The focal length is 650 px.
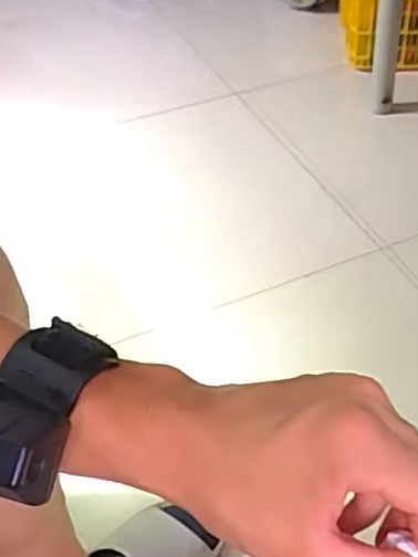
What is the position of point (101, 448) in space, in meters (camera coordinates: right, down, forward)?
(-0.043, 0.069, 0.265)

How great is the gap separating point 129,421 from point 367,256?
0.872m

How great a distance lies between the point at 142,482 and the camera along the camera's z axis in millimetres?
263

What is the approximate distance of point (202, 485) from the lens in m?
0.253

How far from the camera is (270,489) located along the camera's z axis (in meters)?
0.244

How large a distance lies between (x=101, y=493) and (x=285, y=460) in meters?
0.597

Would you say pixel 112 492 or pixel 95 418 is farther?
pixel 112 492

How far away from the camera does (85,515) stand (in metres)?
0.791

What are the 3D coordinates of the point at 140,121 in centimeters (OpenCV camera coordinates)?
(-15.0, -35.6, 160.2)

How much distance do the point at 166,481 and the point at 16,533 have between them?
10.81 inches

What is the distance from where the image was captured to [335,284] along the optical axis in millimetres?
1105

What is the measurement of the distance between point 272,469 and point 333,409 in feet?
0.110

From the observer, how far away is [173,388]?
0.277 meters

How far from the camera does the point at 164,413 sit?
10.38 inches

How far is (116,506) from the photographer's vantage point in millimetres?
786

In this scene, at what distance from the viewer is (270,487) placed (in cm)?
24.3

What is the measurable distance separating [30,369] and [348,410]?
13.1 cm

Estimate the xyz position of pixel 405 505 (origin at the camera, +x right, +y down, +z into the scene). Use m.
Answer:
(0.074, 0.086, 0.232)
